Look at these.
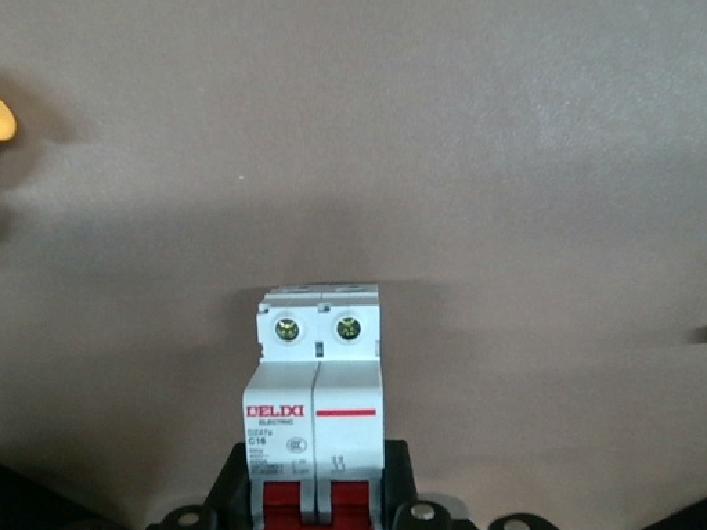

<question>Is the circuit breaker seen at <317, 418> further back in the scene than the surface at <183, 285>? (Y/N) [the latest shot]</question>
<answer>N.</answer>
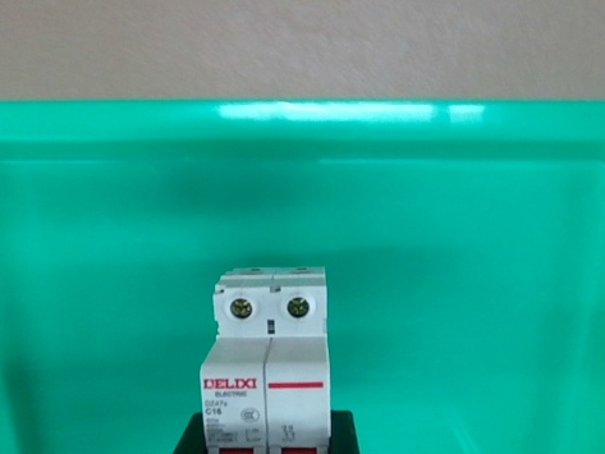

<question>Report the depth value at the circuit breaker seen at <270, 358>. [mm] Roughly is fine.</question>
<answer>142 mm.</answer>
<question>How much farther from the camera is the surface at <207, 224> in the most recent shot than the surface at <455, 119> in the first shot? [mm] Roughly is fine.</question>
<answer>35 mm.</answer>
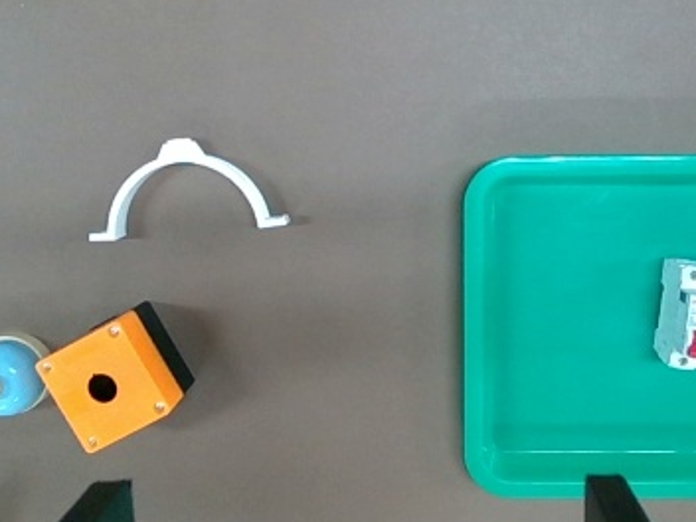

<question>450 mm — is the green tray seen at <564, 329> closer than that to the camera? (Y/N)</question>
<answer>N.</answer>
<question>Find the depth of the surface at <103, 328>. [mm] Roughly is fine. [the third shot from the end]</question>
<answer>203 mm.</answer>
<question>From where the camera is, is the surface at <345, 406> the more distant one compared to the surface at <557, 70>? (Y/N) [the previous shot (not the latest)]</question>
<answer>Y.</answer>
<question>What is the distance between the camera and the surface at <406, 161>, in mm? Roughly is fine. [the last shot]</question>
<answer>580 mm.</answer>
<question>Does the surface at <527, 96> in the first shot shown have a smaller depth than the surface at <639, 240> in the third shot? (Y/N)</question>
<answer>Y.</answer>
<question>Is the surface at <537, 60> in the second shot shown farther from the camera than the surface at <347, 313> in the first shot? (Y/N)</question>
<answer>Y.</answer>
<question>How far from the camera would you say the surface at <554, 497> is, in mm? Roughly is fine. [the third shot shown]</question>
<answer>594 mm.</answer>
